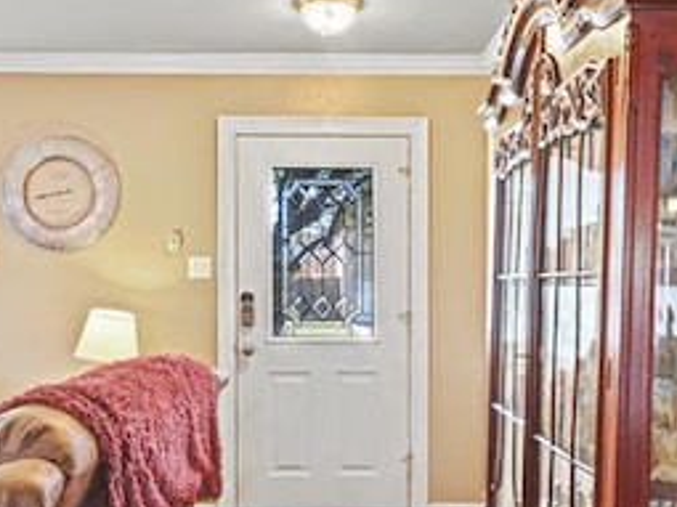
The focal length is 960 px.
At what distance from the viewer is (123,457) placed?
7.59 ft

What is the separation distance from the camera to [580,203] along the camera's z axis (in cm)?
190

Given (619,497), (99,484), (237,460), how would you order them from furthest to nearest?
(237,460) → (99,484) → (619,497)

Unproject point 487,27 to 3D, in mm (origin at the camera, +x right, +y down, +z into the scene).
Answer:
(672, -1014, 4459)

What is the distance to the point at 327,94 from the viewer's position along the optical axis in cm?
505

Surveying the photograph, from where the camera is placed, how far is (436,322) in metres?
5.00

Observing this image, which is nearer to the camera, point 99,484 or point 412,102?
point 99,484

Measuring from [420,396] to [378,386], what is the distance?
230 millimetres

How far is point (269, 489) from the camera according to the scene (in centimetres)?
494

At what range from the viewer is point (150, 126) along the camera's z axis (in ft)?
16.4

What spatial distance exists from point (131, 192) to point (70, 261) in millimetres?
476

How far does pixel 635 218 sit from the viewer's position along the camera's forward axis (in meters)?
1.57

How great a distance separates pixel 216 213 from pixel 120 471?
2.77 meters

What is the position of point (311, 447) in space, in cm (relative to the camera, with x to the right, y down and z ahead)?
(-14, 102, 496)

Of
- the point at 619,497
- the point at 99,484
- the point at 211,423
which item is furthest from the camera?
the point at 211,423

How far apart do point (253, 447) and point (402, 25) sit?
2.22 meters

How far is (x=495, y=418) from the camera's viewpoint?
268 cm

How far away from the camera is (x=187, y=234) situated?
4.96 metres

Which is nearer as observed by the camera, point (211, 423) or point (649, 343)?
point (649, 343)

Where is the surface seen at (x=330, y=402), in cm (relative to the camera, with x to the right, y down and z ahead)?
(-4, 78, 497)

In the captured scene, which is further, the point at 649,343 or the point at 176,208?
the point at 176,208

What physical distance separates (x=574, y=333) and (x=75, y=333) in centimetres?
354

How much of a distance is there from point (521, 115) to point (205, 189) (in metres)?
2.86
